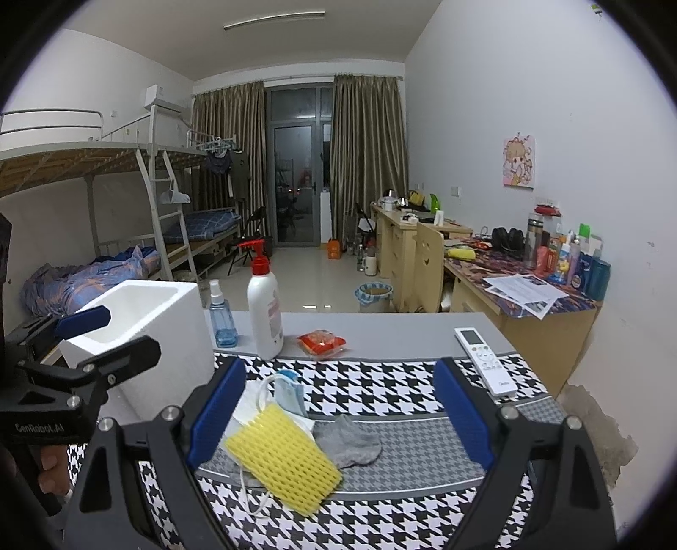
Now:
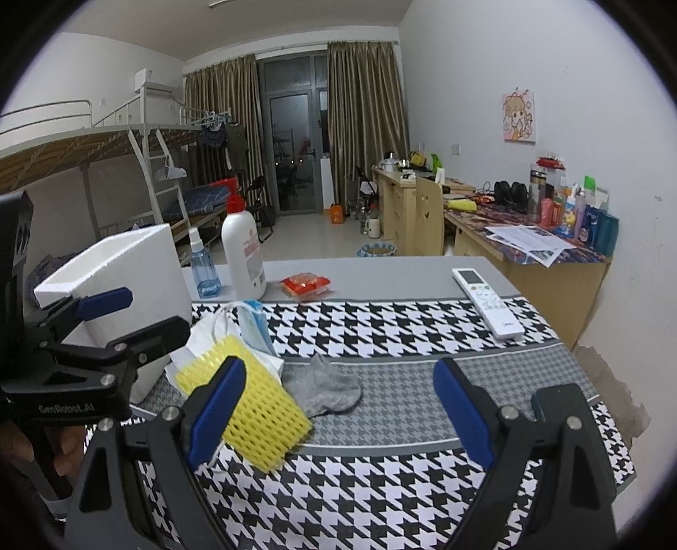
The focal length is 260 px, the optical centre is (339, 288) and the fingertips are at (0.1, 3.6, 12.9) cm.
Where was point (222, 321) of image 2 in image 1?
[264, 391]
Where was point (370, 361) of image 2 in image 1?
[386, 419]
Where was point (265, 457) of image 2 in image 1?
[305, 504]
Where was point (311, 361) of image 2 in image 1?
[335, 420]
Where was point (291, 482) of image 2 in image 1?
[327, 522]
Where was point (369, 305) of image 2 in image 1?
[381, 365]
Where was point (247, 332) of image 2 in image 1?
[283, 398]
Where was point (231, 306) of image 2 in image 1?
[272, 378]
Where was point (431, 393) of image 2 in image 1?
[438, 446]
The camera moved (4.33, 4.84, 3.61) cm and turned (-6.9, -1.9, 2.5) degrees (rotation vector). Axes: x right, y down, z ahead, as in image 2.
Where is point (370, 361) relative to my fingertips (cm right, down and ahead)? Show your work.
Match in image 1: (386, 419)
Lens distortion: too large to triangulate
Depth ≈ 28.9 cm
Right of the camera ≈ 3.5 cm
Down from the camera ≈ 8.4 cm
Offset = (right, down, depth) - fingertips = (3.5, 8.4, 28.9) - (0.1, 3.6, 12.9) = (3.4, 4.8, 16.0) cm
If I closed now, would that point be between the fingertips? no
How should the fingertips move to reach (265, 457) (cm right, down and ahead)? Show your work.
Match in image 1: (305, 504)
Lens distortion: too large to triangulate
Depth ≈ 17.4 cm
Right of the camera ≈ -6.1 cm
Down from the camera ≈ 13.8 cm
Offset = (right, down, depth) - fingertips = (-6.1, 13.8, 17.4) - (0.1, 3.6, 12.9) = (-6.2, 10.2, 4.5) cm
If I closed now, would that point be between the fingertips? no
